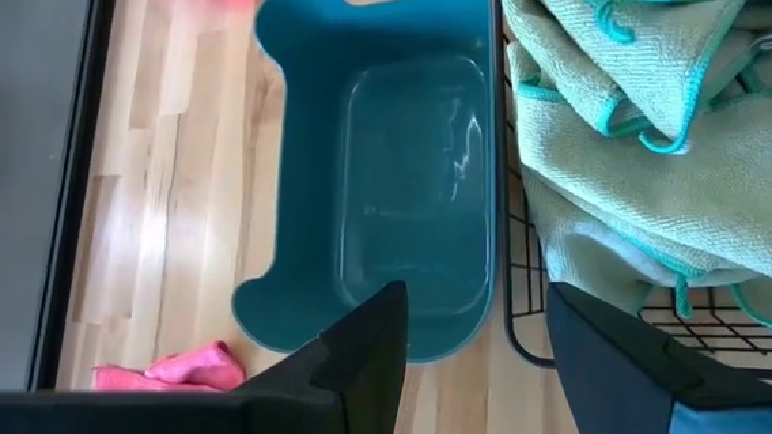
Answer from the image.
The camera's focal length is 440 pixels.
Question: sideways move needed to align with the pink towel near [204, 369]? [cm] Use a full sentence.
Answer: Compared with the fingertips, the pink towel near [204, 369] sits off to the side by 23.6cm left.

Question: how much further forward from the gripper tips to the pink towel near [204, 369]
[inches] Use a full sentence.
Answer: The remaining forward travel before the fingers are even with the pink towel near [204, 369] is 9.8in.

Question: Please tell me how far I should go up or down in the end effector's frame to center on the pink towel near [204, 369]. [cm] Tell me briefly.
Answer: Shift 22.0cm down.

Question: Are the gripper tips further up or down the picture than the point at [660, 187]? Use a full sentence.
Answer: In the picture, the gripper tips appear further down.

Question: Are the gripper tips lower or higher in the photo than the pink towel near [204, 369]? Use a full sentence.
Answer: The gripper tips are higher in the photo.

